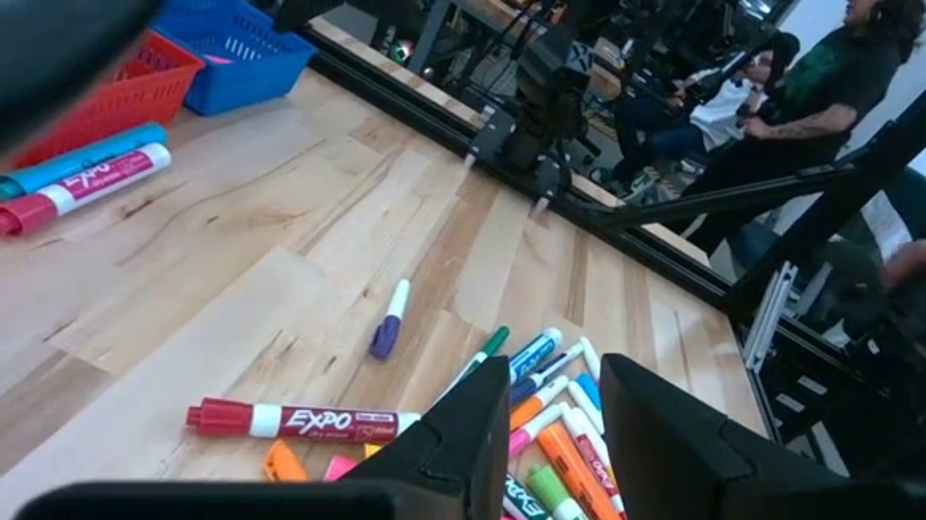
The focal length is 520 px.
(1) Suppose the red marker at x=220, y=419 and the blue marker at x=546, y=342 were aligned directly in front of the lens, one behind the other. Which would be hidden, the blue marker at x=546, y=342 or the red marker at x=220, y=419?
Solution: The blue marker.
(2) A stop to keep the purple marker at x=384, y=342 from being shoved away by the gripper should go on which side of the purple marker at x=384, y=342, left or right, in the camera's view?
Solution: Left.
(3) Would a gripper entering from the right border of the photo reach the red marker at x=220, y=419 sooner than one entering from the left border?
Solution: No.
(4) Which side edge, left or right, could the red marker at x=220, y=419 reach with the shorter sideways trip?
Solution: Left.
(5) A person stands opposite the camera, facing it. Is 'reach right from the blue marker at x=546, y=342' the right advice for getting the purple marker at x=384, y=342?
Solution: Yes.
